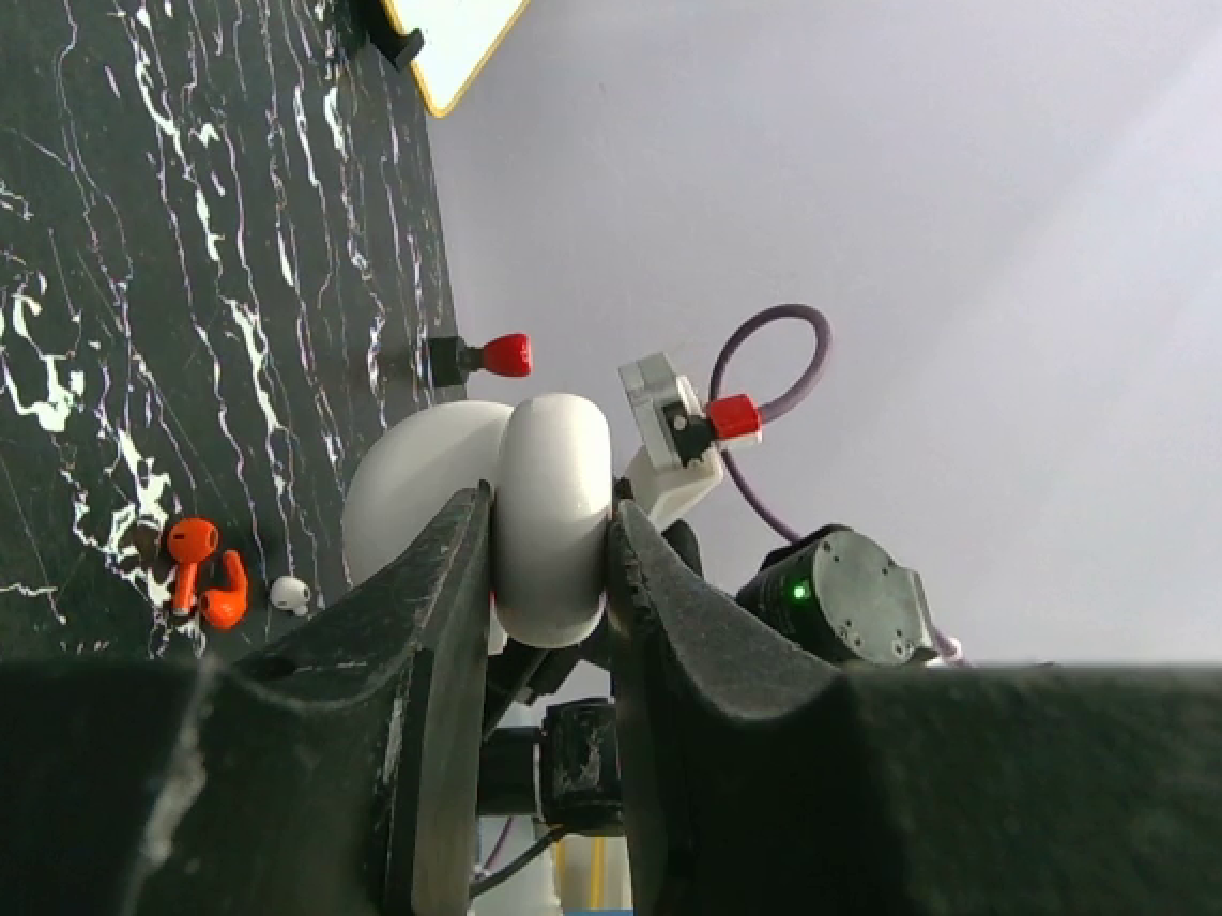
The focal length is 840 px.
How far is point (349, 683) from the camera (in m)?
0.069
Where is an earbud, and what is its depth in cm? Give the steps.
Location: (223, 604)
Endpoints: (212, 626), (243, 567)
Apparent size = √((243 − 212)² + (626 − 567)²) = 67 px
True size ≈ 2.5 cm
Depth = focal length × true size ÷ apparent size = 840 × 2.5 ÷ 67 = 31.3 cm
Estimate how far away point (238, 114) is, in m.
0.373
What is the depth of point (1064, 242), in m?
0.728
